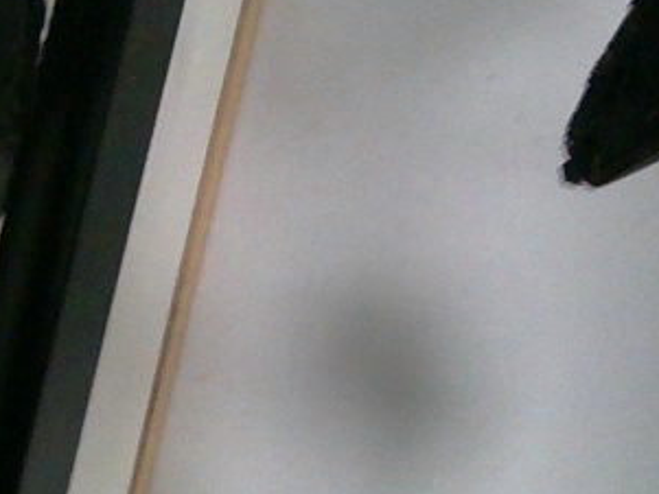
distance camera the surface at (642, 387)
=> ~21.3 centimeters.
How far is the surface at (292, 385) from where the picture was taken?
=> ~22.5 centimeters.
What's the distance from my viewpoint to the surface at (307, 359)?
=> ~22.5 centimeters.
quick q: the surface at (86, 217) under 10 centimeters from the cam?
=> Yes.
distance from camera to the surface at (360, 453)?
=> ~22.2 centimeters.
